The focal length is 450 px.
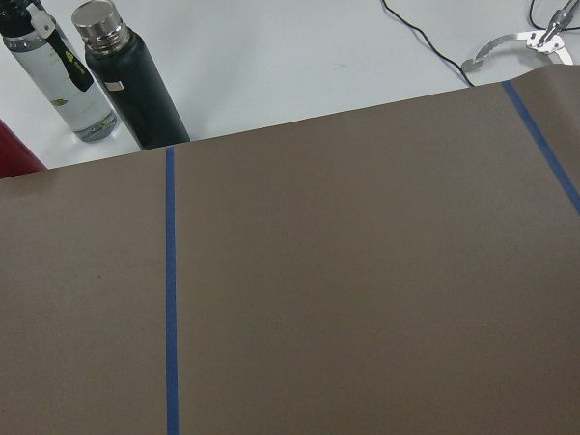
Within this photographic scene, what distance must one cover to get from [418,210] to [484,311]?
113 millimetres

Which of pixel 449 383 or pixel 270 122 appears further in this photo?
pixel 270 122

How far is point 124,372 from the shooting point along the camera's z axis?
395 mm

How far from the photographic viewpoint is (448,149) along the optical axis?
1.576 ft

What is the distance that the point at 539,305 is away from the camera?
1.266 ft

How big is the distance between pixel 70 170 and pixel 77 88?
157mm

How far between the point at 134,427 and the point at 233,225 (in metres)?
0.203

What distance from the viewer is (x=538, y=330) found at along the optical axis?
375 mm

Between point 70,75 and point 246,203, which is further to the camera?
point 70,75

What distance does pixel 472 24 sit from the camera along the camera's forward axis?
0.738 m

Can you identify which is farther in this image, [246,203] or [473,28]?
[473,28]

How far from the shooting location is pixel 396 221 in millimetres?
443

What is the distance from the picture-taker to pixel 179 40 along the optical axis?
0.802 metres

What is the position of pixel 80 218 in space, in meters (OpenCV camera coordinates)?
(-0.227, 0.001, 0.486)

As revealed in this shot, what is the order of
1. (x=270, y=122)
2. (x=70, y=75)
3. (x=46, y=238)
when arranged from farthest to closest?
(x=270, y=122), (x=70, y=75), (x=46, y=238)

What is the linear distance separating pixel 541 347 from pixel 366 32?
577 millimetres

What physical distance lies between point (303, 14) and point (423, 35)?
0.694 ft

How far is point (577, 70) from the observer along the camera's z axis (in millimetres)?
515

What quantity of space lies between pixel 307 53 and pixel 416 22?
19.1 cm

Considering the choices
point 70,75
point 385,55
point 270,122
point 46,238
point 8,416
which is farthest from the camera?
point 385,55

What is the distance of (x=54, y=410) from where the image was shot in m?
0.384

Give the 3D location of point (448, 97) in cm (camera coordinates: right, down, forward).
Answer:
(18.1, -13.7, 51.6)

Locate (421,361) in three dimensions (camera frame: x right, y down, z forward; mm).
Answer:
(109, 119, 372)
